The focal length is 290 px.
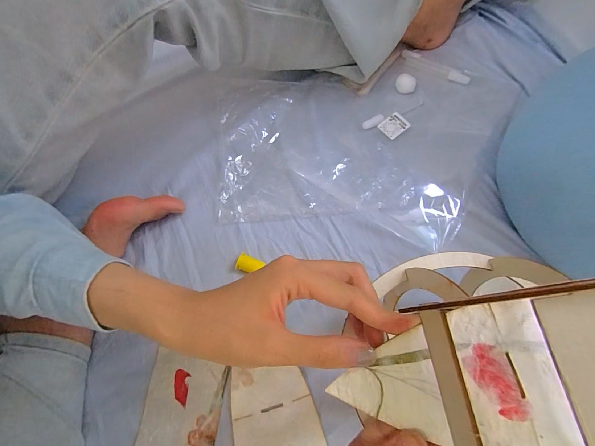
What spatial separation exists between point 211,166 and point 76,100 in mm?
160

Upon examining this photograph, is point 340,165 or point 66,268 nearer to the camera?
point 66,268

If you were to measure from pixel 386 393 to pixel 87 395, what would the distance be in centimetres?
32.8

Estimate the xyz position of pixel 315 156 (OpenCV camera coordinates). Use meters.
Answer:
(0.024, -0.091, 0.400)

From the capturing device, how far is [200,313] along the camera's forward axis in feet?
0.64

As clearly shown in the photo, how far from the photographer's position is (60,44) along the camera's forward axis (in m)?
0.23

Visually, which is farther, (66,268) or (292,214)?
(292,214)

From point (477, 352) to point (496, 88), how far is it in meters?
0.43

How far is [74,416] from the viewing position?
299mm

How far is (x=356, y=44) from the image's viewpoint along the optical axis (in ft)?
1.28

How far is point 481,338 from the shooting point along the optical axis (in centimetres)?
16.6

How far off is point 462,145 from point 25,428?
580 millimetres

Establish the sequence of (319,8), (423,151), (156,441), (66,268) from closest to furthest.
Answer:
(66,268), (156,441), (319,8), (423,151)

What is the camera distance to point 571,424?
0.15 metres

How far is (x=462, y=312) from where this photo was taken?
0.17 meters

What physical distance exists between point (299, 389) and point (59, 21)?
1.248ft

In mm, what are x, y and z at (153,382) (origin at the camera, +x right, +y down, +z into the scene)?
(-153, 170, 308)

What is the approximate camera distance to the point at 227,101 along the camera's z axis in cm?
42.5

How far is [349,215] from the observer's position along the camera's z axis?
1.230ft

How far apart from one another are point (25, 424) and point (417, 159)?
1.691 feet

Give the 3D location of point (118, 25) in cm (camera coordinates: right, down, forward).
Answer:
(-14.7, -16.2, 23.9)

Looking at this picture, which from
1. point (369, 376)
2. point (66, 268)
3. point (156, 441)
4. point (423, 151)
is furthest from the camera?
point (423, 151)

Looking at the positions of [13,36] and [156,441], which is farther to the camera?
[156,441]
